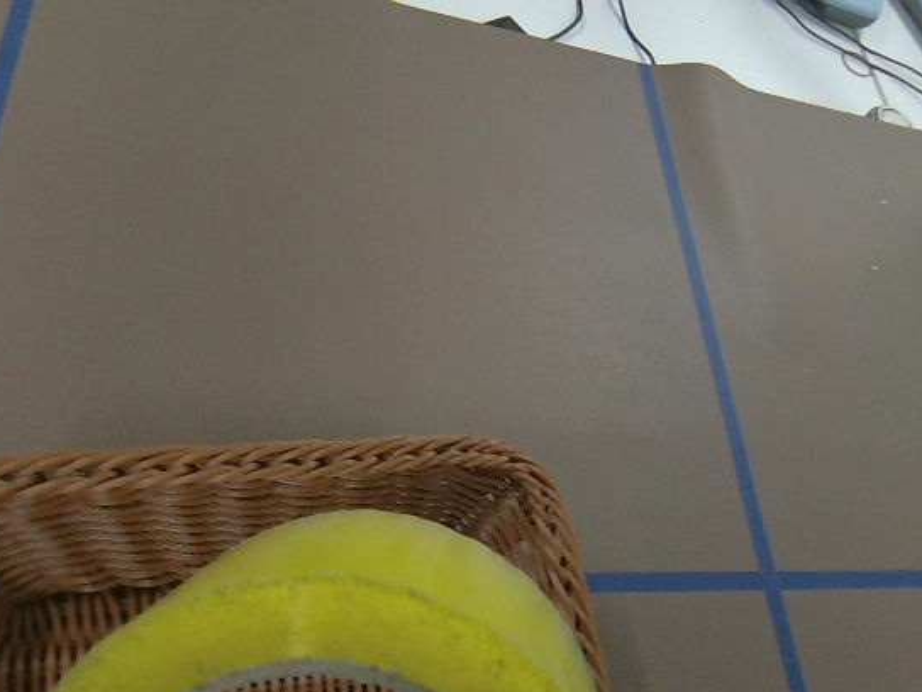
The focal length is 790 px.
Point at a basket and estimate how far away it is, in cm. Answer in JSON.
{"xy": [87, 535], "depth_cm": 28.4}
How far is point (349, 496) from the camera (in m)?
0.31
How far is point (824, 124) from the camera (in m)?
0.64
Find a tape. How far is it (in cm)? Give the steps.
Pixel: (395, 601)
Endpoints: (80, 662), (585, 662)
Span in the image = 585 - 80 = 505 px
Actual span: about 8.0 cm
Distance from the camera = focal length * actual span / span in the image = 790 * 8.0 / 505 = 12.5 cm
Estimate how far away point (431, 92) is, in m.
0.51
